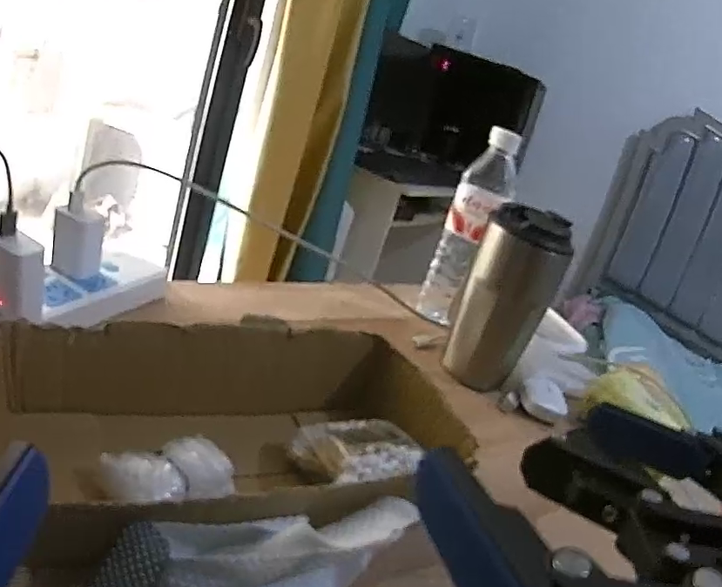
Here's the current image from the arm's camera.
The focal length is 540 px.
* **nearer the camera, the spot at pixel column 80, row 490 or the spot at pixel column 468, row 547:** the spot at pixel column 468, row 547
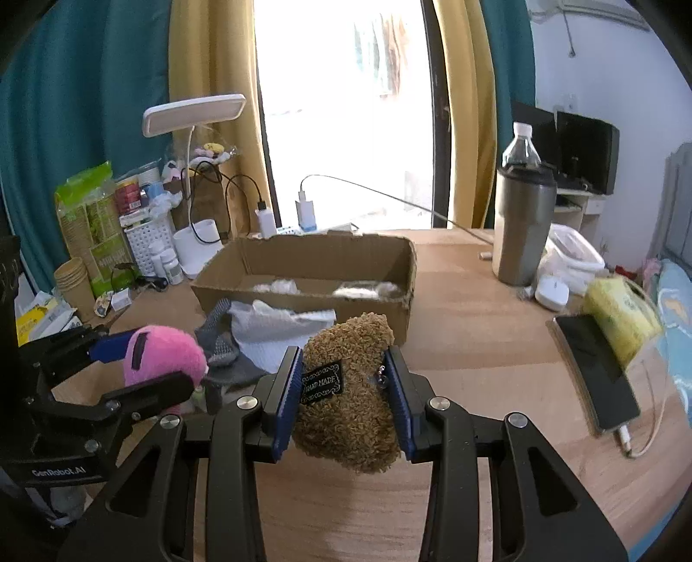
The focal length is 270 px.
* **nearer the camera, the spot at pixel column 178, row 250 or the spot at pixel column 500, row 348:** the spot at pixel column 500, row 348
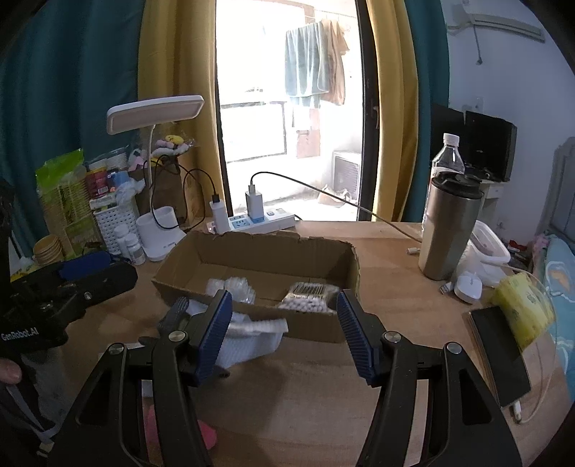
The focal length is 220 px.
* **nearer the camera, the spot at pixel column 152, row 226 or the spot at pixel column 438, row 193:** the spot at pixel column 438, row 193
